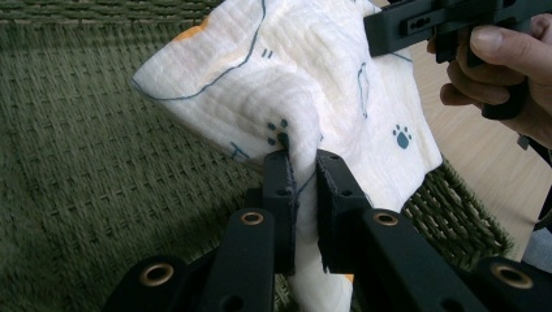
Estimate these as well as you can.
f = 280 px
How far is point (108, 89) from where the picture was taken? (in cm) No need to be exact.
27 centimetres.
Estimate depth: point (452, 170). (in cm) No need to be exact.
I'd say 21 centimetres.
Please verify whether the lens is less than 28 centimetres from the cloth seen at (311, 83). (Y/N)
Y
What distance is point (175, 187) from the camera at? (in cm) No need to be exact.
It's about 24 centimetres away.
how far away is point (412, 163) from the camera in this shot
(in cm) No need to be exact.
18 centimetres, roughly.
